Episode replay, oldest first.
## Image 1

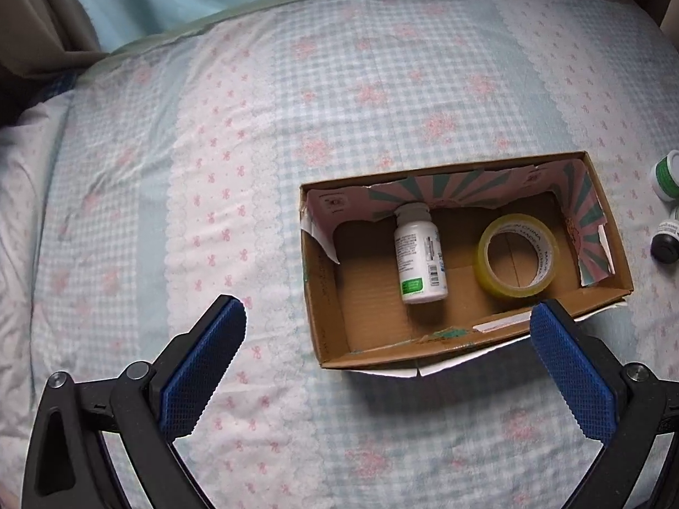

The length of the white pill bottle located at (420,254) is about 0.109 meters.
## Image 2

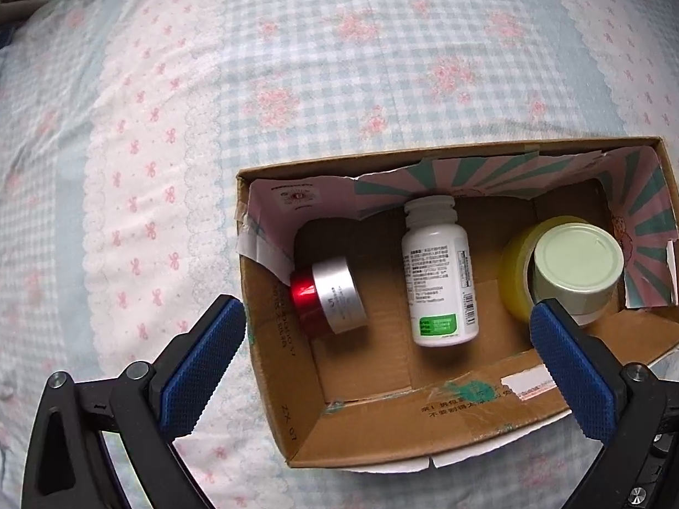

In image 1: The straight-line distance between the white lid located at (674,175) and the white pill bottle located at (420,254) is 0.406 meters.
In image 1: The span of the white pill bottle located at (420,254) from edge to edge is 0.048 meters.
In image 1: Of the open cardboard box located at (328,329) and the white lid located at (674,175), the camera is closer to the open cardboard box.
